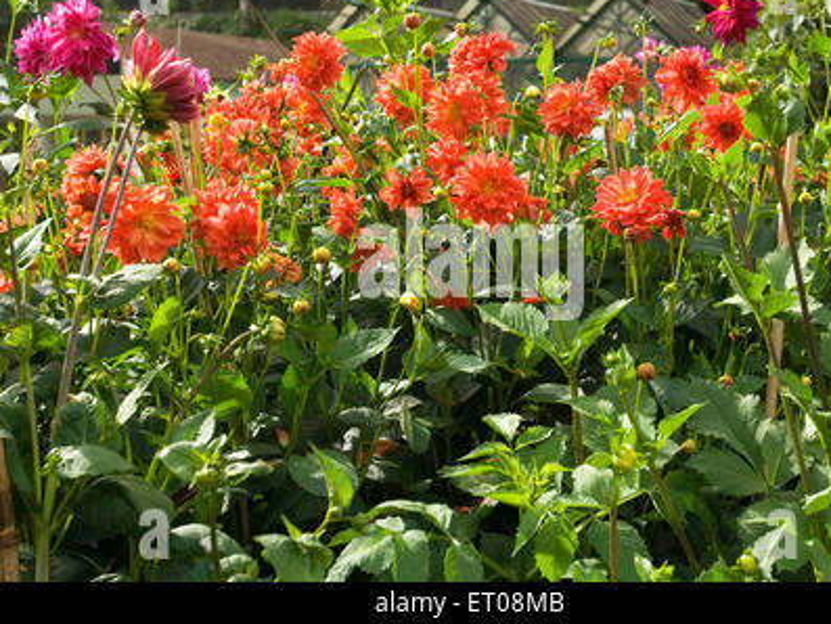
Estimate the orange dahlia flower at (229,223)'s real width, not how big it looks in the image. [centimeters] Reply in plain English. A grasp on the orange dahlia flower at (229,223) requires a jaw opening of about 10 cm.
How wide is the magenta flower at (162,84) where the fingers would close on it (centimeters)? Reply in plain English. A gripper closing on the magenta flower at (162,84) needs an opening of about 10 cm.
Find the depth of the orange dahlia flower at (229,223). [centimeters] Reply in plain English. From the viewpoint of this photo, the orange dahlia flower at (229,223) is 177 cm away.
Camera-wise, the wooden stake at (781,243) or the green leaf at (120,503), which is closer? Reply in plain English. Of the wooden stake at (781,243) and the green leaf at (120,503), the shallower in depth is the green leaf.
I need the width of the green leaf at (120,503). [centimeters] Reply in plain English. A grasp on the green leaf at (120,503) requires a jaw opening of about 6 cm.
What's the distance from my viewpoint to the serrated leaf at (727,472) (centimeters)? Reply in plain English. The z-distance from the camera to the serrated leaf at (727,472) is 163 cm.
